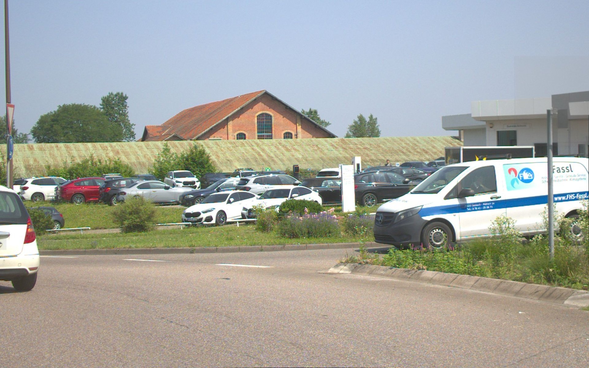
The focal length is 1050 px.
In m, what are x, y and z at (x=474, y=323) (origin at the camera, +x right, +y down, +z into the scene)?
(1.90, 1.48, 10.95)

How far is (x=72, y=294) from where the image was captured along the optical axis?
1419 cm

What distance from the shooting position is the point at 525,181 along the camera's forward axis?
21810 millimetres

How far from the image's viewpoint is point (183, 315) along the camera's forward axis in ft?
38.6

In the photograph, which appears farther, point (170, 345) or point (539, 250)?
point (539, 250)

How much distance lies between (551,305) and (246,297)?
3834 millimetres

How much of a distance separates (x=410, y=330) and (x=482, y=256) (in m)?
6.13

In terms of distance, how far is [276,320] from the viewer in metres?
11.4

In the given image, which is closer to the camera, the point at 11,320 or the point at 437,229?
the point at 11,320

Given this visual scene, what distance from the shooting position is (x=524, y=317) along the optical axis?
11494 mm

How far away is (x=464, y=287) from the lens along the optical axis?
48.5 ft

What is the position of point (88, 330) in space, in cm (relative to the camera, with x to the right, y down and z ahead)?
(-204, 150, 1055)

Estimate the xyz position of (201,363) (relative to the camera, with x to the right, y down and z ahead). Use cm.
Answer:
(-74, 149, 861)

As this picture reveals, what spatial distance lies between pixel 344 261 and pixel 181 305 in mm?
7041

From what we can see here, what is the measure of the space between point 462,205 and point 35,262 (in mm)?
9958

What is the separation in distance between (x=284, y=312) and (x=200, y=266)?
7.08 meters

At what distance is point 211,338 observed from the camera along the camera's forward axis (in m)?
10.1

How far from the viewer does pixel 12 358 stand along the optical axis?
8.80 m

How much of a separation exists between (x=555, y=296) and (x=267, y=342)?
16.0 ft

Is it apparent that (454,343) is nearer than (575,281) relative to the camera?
Yes

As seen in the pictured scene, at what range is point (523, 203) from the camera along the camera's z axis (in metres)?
21.7

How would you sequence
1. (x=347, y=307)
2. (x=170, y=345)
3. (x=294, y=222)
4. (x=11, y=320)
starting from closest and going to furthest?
(x=170, y=345), (x=11, y=320), (x=347, y=307), (x=294, y=222)

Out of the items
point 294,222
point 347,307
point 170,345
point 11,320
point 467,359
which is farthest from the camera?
point 294,222
